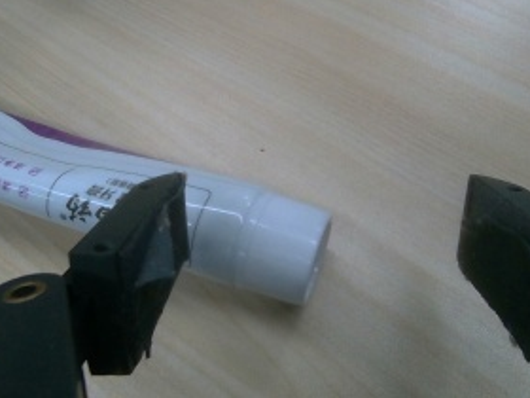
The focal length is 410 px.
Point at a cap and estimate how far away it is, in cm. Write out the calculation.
Pixel: (286, 226)
Endpoints: (268, 294), (295, 201)
Apparent span = √((295 − 268)² + (294 − 201)²) = 97 px
True span ≈ 2.6 cm
Distance from the camera = focal length × true span / apparent span = 410 × 2.6 / 97 = 11.0 cm
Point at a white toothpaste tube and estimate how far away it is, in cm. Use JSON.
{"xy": [33, 167], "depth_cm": 12.0}
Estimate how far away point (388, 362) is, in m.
0.117
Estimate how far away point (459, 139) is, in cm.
14.9
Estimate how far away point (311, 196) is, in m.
0.143
